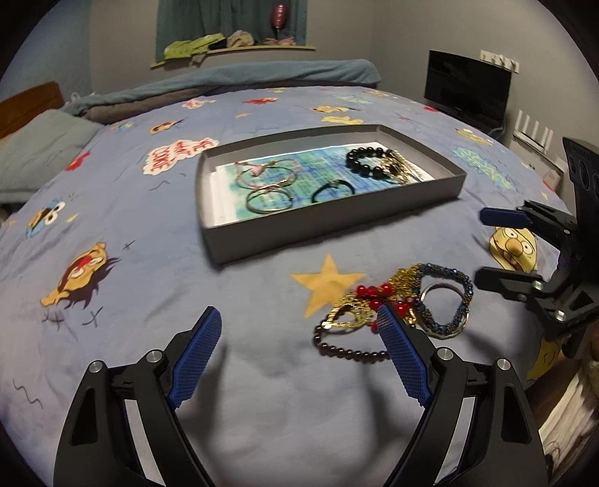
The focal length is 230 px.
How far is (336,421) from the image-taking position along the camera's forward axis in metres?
0.10

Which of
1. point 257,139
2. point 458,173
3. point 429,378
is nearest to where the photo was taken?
point 429,378

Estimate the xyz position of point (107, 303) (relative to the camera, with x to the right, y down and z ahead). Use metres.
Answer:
(-0.156, 0.045, 0.135)

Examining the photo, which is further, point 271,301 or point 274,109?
point 274,109

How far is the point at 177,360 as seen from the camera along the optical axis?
2.73 inches

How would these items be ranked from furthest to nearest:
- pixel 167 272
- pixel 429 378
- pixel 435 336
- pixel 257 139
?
pixel 257 139 → pixel 167 272 → pixel 435 336 → pixel 429 378

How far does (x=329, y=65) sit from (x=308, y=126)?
0.97m

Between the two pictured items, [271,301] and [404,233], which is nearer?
[271,301]

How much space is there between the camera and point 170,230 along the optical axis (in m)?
0.20

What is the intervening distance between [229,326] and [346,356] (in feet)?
0.25

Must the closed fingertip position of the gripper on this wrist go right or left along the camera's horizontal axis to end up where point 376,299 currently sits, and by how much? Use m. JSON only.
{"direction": "right", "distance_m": 0.054}

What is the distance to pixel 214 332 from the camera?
10.3 centimetres

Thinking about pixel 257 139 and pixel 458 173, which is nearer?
pixel 458 173

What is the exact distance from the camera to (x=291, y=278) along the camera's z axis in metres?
0.16

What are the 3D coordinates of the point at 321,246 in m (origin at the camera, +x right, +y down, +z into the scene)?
(0.018, -0.001, 0.184)

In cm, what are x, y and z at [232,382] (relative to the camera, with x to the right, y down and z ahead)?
(-4.0, 7.9, 11.5)

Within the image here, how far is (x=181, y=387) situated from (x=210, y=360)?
6.3 cm

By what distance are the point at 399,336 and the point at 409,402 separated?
7.0 cm

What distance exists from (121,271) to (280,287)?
0.15 m

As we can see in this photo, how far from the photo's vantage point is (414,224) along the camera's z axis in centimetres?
20.3

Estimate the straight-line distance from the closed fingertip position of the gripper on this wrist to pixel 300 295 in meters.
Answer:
0.03

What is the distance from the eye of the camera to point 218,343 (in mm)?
129

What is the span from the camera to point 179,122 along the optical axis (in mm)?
544

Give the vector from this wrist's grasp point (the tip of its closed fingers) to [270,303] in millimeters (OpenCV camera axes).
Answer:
(-20, 2, 21)

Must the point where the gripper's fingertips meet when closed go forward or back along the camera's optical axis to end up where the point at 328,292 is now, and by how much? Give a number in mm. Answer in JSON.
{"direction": "forward", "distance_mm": 27}

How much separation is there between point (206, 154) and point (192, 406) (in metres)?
0.29

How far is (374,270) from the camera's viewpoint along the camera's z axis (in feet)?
0.56
